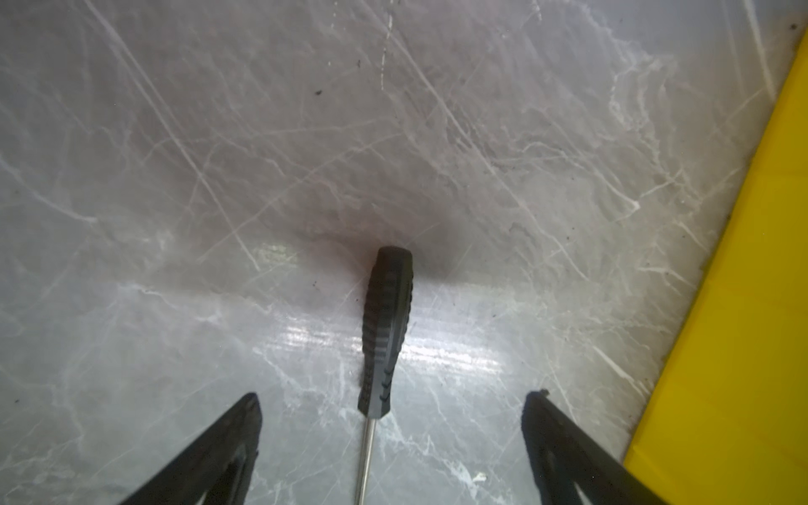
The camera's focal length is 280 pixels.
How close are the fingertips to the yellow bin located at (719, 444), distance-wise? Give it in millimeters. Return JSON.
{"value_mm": 140}

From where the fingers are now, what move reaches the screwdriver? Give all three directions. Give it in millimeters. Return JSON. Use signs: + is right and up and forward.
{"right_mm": -2, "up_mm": 22, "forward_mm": 29}

